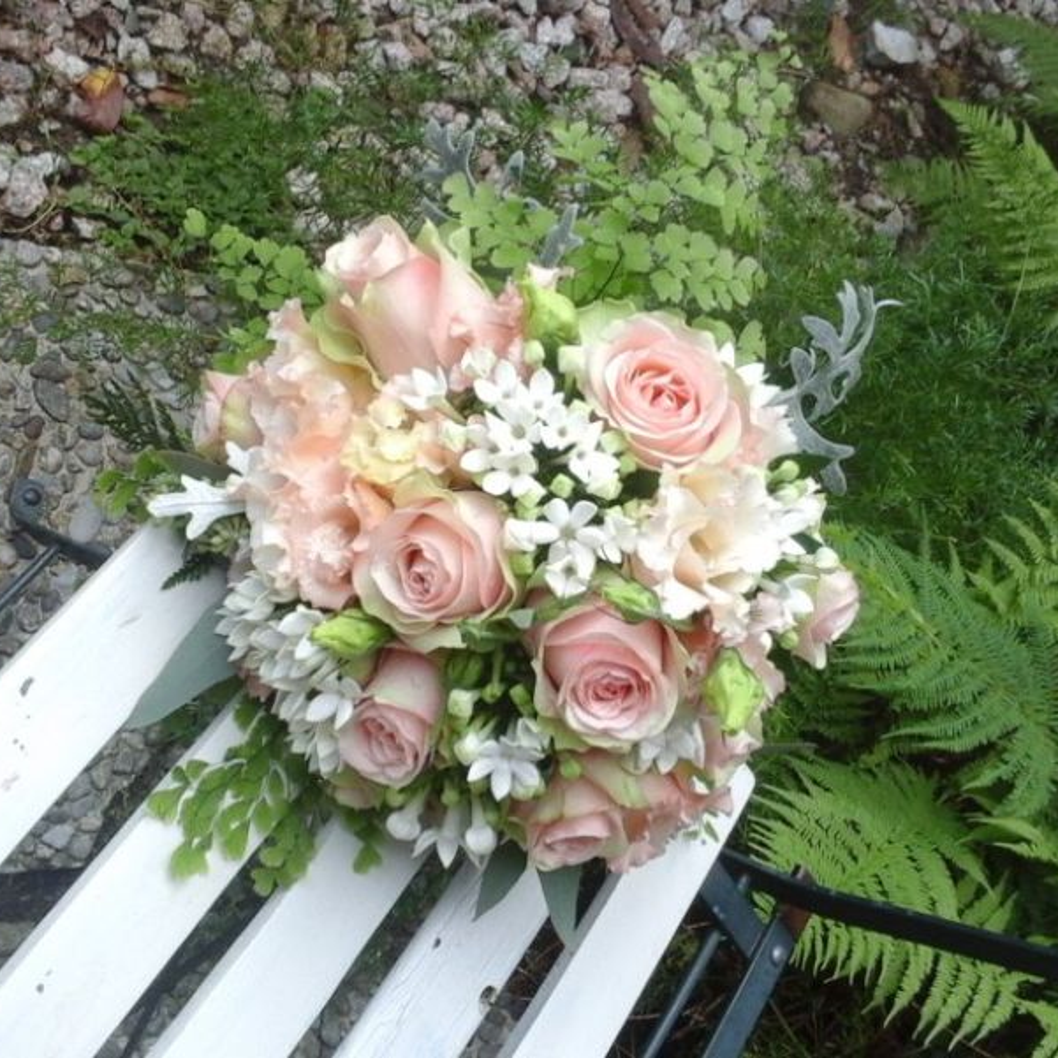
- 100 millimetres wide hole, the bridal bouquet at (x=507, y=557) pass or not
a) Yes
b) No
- b
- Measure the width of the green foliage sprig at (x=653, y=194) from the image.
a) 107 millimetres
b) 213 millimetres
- a
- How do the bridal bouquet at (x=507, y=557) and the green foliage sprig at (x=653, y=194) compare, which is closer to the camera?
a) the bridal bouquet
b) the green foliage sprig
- a
